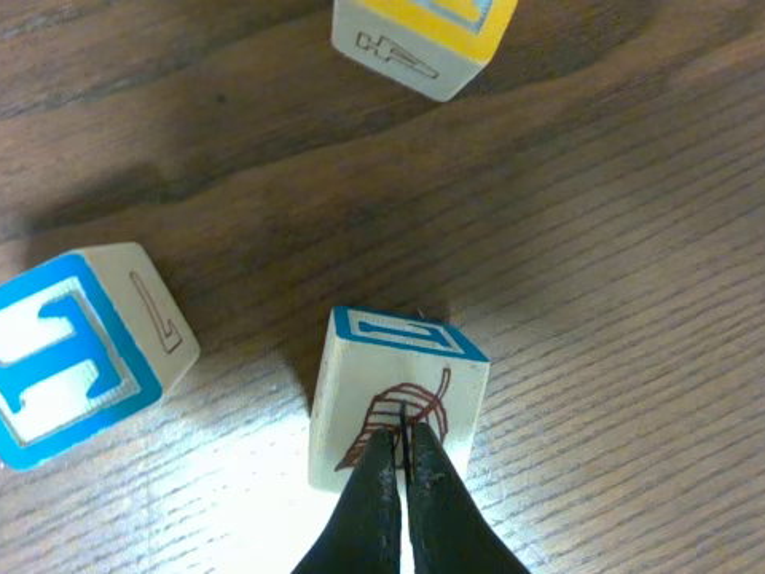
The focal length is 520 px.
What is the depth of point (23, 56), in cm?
11.0
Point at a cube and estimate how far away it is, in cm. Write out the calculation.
Pixel: (62, 351)
Edges: (24, 272), (106, 427)
Size in the image = sqrt((106 - 24)^2 + (427 - 272)^2) = 175 px
Physical size: about 3.0 cm
Depth = focal length * physical size / size in the image = 520 * 3.0 / 175 = 8.9 cm
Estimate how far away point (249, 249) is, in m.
0.120
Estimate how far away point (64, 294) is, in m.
0.087
